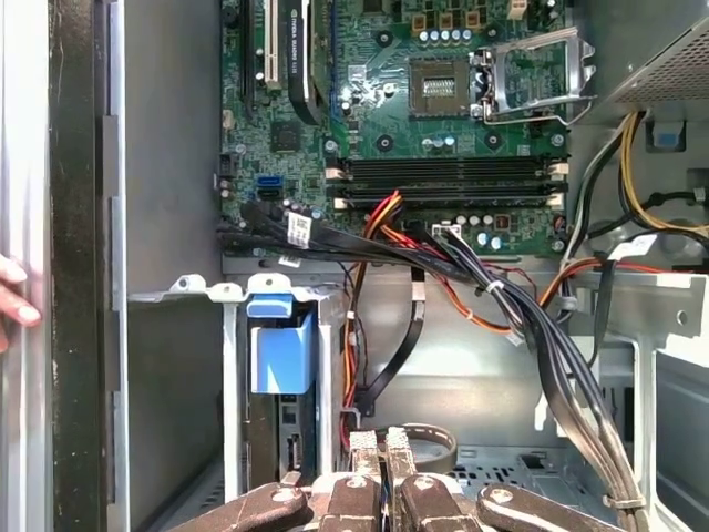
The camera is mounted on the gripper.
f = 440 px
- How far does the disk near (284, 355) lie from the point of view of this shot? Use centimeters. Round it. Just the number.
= 18
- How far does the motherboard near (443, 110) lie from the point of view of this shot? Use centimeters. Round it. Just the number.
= 30
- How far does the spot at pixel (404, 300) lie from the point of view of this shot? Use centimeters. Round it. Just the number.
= 33
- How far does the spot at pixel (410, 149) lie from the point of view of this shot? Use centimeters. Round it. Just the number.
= 31
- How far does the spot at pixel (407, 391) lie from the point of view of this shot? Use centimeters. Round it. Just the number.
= 33
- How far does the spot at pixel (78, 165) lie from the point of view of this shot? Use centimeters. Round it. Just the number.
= 17
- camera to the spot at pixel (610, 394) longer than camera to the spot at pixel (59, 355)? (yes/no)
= Yes.
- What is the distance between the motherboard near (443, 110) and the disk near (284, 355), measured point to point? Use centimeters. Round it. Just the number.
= 21
